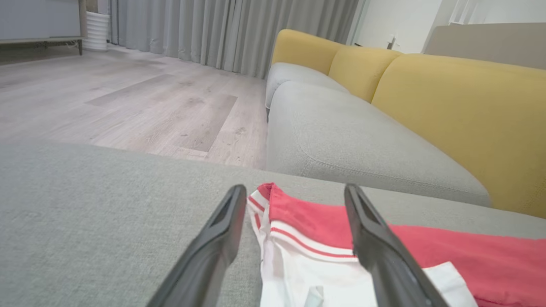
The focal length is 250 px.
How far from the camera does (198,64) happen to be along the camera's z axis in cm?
343.1

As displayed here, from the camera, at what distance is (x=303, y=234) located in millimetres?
187

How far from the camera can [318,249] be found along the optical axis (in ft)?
0.59

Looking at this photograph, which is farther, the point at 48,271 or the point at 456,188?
the point at 456,188

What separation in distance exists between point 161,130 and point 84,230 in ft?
3.88

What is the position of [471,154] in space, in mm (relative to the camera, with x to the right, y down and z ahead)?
(630, -1, 734)

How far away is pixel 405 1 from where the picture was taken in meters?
1.99

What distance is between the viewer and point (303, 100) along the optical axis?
0.98 metres

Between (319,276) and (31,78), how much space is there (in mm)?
2120

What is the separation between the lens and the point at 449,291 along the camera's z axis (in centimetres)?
14.9

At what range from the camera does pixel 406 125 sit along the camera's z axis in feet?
3.67

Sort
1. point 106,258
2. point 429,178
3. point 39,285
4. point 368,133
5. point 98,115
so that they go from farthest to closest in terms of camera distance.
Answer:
1. point 98,115
2. point 368,133
3. point 429,178
4. point 106,258
5. point 39,285

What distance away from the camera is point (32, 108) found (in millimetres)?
1212

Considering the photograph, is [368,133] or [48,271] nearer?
[48,271]

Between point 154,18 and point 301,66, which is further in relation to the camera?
point 154,18

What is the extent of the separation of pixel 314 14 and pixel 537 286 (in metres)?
3.63

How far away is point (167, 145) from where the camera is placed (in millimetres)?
1163

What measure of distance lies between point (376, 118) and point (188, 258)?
940 millimetres

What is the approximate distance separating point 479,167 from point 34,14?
2708mm

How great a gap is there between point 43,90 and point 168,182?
1681mm

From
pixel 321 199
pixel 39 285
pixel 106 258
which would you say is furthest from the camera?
pixel 321 199

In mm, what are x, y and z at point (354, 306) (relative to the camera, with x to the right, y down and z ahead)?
(49, 93, 140)

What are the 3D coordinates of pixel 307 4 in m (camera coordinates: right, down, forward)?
(0.433, -1.885, 3.221)
